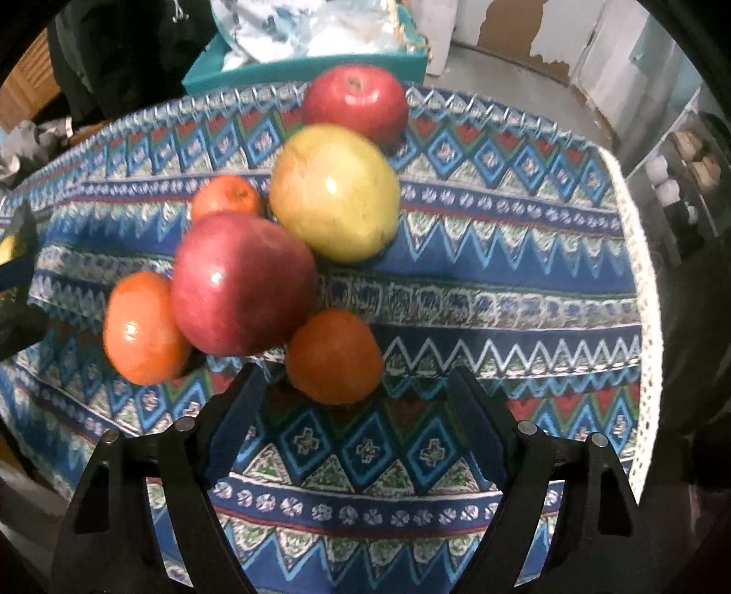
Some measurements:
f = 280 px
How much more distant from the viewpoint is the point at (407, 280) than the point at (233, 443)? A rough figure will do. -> about 9 cm
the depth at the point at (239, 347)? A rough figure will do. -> about 11 cm
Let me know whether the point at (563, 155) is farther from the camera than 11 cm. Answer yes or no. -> yes
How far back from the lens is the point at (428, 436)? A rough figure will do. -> about 14 cm
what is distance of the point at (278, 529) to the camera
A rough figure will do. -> about 11 cm
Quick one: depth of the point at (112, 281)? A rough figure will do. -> about 17 cm
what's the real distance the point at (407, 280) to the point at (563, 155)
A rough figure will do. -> about 19 cm
